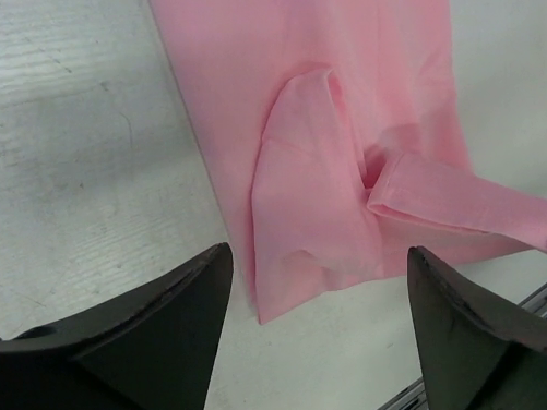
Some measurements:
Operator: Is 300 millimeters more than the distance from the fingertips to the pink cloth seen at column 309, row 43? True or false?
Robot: True.
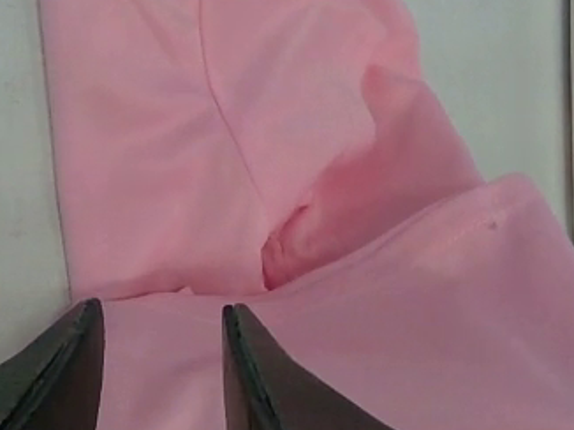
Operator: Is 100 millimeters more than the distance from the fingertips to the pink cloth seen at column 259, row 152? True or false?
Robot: False.
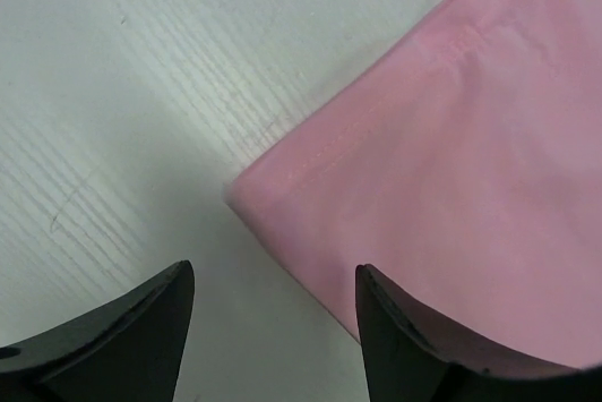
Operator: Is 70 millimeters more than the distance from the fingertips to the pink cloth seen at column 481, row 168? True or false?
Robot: False.
